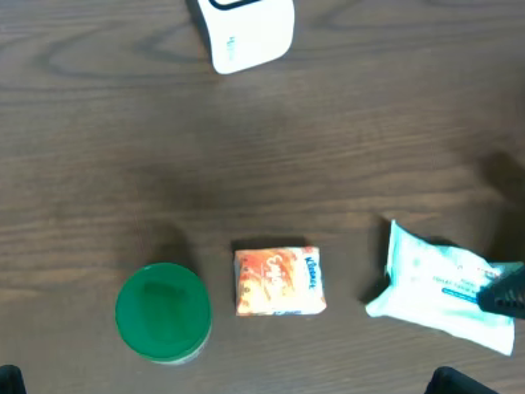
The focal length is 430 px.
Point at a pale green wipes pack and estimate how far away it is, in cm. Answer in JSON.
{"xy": [438, 273], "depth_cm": 36.3}
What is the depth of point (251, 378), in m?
0.36
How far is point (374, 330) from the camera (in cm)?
37.2
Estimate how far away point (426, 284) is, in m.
0.36
